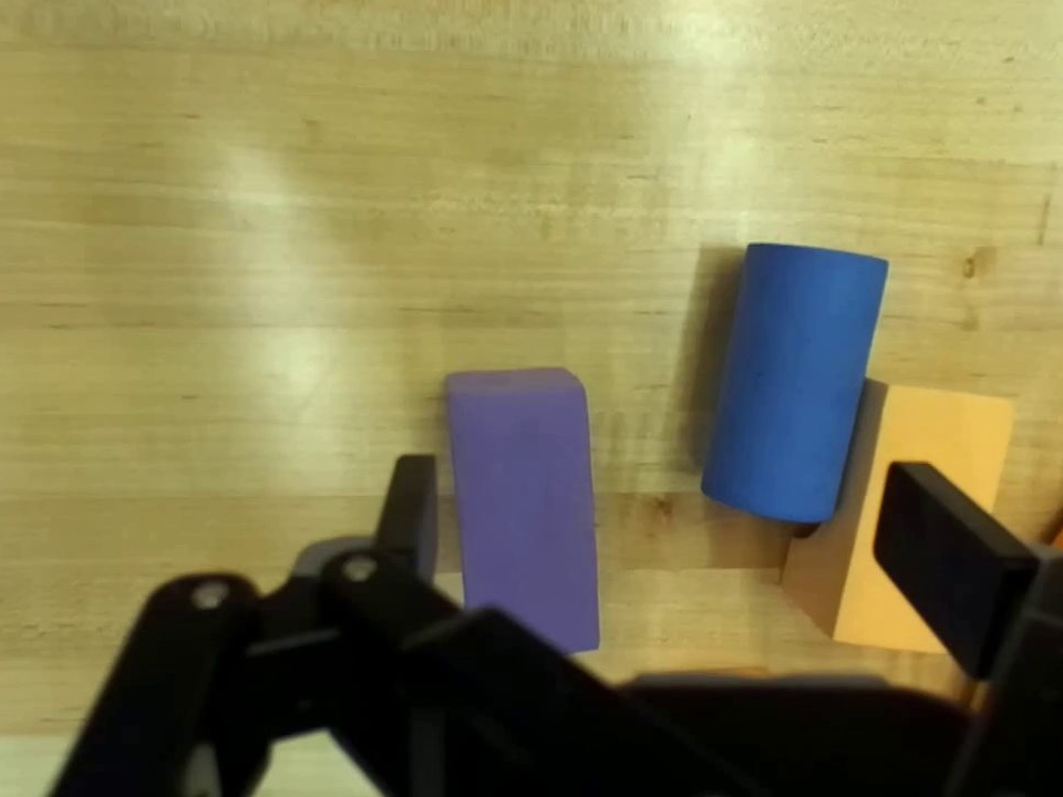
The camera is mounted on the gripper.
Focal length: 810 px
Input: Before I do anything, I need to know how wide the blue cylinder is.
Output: roughly 3.7 cm
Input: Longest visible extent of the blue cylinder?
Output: roughly 7.3 cm
